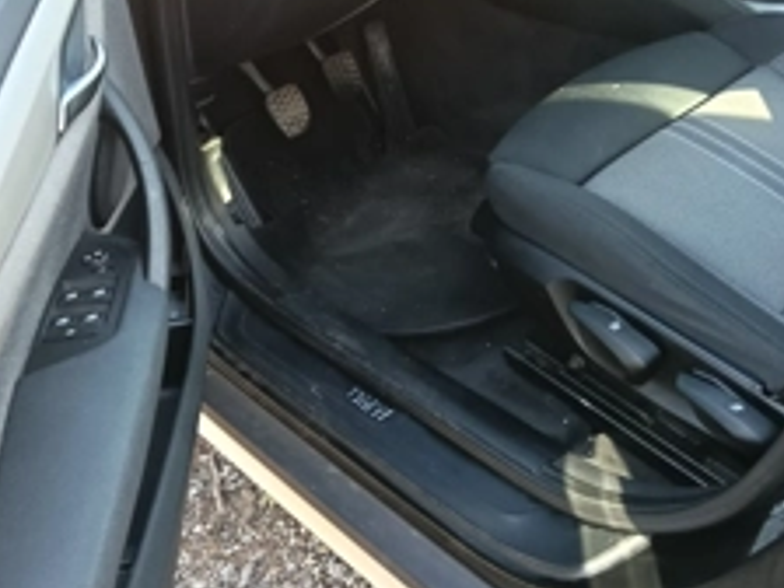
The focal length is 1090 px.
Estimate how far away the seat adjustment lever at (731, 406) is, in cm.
106.5
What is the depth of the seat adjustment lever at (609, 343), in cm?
113.8
